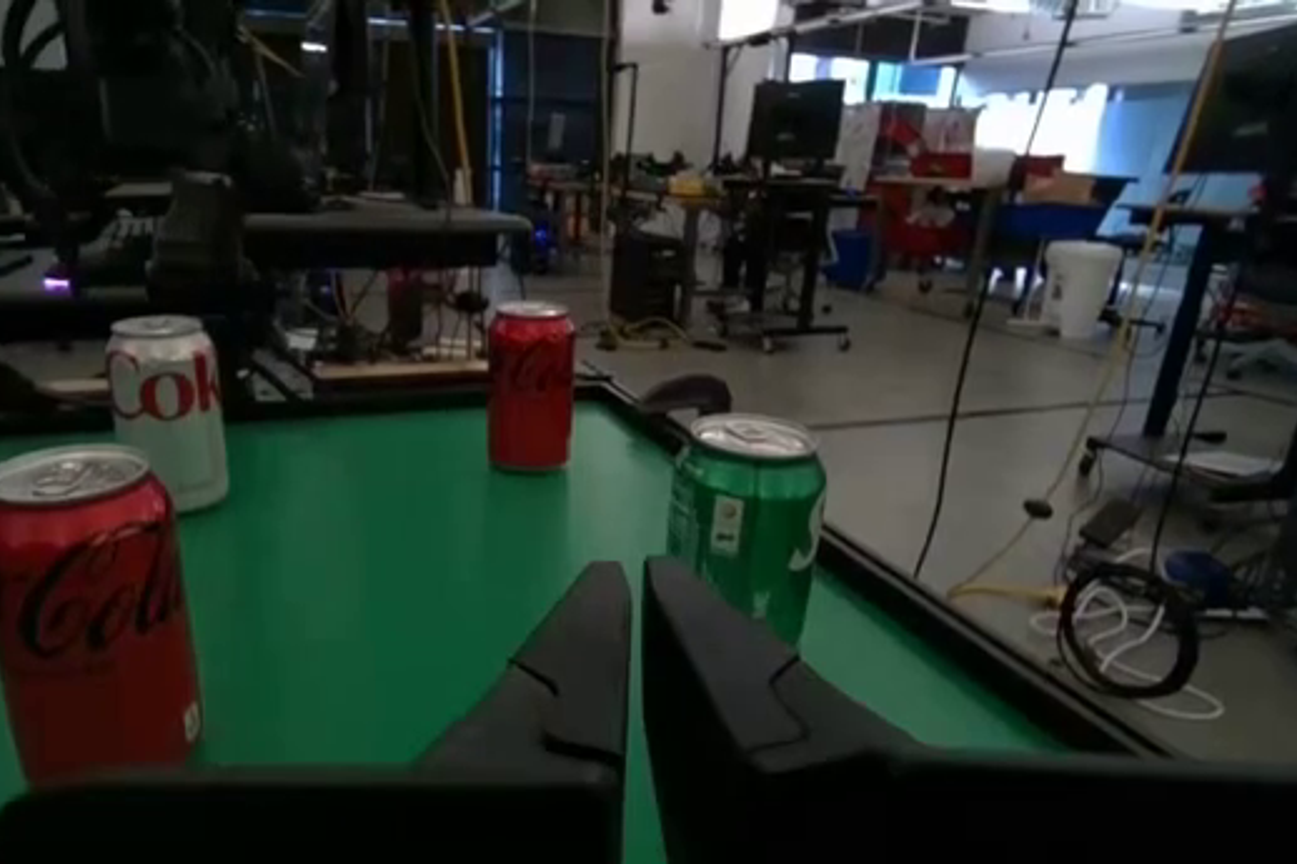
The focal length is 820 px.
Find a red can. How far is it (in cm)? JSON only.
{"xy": [529, 336], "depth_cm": 58.1}
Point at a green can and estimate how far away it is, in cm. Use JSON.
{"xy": [752, 477], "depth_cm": 33.0}
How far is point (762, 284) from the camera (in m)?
4.84
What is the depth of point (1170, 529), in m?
2.63
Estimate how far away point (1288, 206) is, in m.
2.42
